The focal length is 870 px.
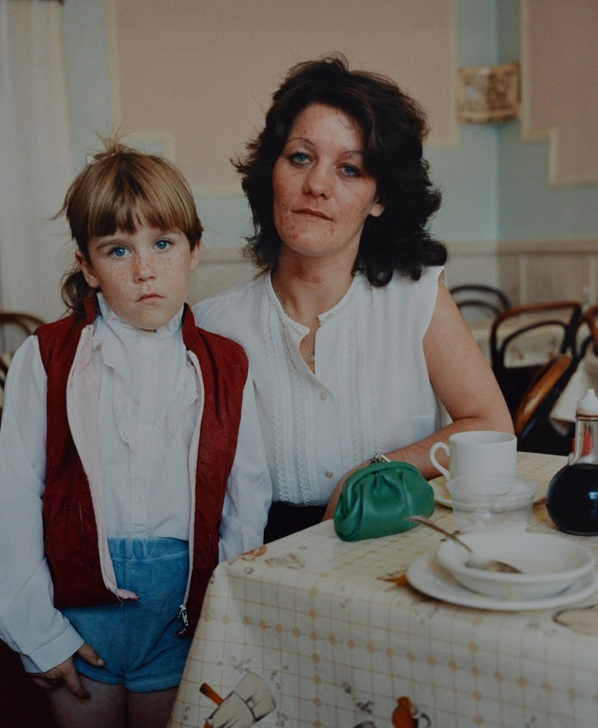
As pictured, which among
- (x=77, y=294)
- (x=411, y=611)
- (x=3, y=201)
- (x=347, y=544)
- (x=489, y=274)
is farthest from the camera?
(x=489, y=274)

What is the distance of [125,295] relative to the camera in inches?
57.7

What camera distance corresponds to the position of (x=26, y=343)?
4.91 ft

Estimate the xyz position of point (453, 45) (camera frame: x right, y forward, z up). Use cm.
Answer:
(107, 598, 219)

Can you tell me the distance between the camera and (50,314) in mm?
4980

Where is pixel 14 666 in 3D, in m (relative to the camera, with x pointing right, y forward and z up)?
(-0.85, 2.59, -0.90)

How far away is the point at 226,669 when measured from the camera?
1116mm

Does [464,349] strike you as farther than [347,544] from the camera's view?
Yes

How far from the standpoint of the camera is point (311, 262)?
181 cm

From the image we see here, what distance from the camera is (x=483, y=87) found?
5992 mm

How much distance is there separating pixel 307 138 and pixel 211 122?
3781 mm

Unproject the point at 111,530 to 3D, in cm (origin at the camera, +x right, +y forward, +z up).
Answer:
(-32, 146, -28)

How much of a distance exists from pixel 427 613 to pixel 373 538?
273 millimetres

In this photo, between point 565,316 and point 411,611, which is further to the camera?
point 565,316

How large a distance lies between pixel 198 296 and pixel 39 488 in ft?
13.0

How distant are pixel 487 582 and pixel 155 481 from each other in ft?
2.22

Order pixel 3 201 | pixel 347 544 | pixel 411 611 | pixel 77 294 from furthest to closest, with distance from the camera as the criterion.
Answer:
pixel 3 201 > pixel 77 294 > pixel 347 544 > pixel 411 611

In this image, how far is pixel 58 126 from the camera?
4922 millimetres

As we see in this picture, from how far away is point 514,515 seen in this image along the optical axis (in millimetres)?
1164

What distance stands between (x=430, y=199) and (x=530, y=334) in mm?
2885

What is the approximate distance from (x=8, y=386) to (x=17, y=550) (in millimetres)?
273

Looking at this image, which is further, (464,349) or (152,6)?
(152,6)

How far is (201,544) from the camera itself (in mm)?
1463
